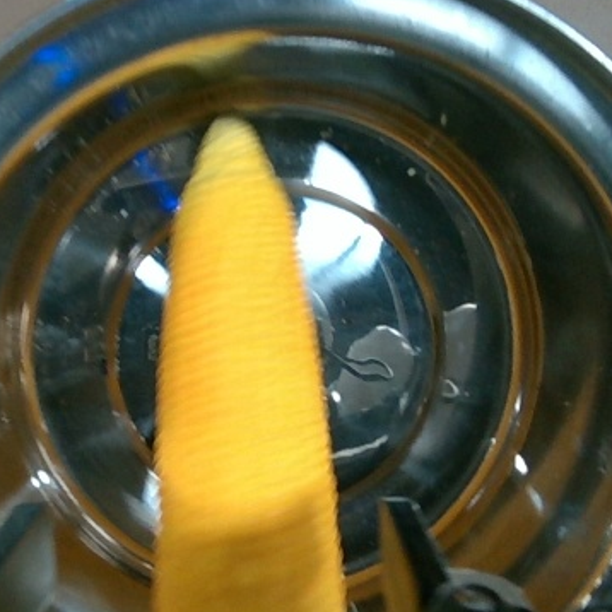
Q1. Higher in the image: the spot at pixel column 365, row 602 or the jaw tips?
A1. The jaw tips

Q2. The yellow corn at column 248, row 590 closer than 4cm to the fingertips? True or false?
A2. True

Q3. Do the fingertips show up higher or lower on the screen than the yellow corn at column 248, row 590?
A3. Higher

